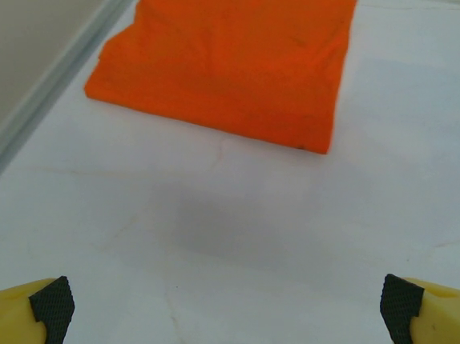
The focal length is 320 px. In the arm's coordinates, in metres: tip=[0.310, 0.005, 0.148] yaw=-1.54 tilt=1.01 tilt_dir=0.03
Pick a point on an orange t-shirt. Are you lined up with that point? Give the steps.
Orange t-shirt: at (227, 62)
Going straight down, the gripper lands at: (226, 337)
Offset right in the picture: about 0.007 m
Offset up in the picture: about 0.247 m
Picture right, in the arm's axes = (cos(yaw), sin(yaw)) = (cos(-1.54), sin(-1.54)) = (0.031, -1.000)
Picture up, in the arm's axes = (-sin(yaw), cos(yaw)) = (1.000, 0.031)
Move = offset right * picture right + offset up * picture up = 0.007 * (0.031, -1.000) + 0.247 * (1.000, 0.031) = (0.247, 0.001) m
New position = tip + move = (0.310, 0.005) + (0.247, 0.001) = (0.557, 0.006) m
Length of the move = sqrt(0.247^2 + 0.001^2) = 0.247 m
Lined up (within 0.02 m)? 0.247 >= 0.02, so no
